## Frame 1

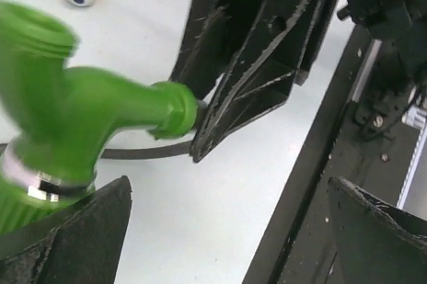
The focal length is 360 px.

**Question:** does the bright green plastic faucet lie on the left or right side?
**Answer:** left

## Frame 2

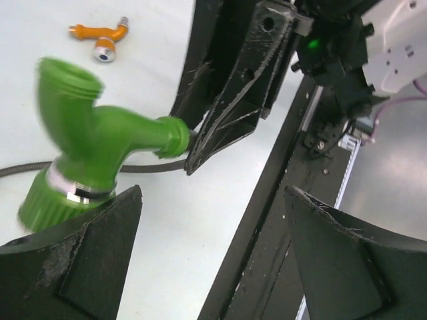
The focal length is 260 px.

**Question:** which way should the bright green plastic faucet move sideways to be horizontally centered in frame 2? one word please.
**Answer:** right

